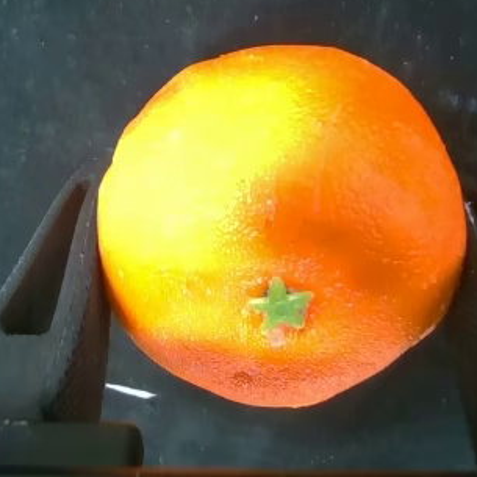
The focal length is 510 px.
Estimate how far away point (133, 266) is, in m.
0.089
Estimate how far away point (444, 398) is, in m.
0.171
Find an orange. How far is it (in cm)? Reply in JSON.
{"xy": [283, 213], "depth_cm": 8.0}
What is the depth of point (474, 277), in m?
0.095
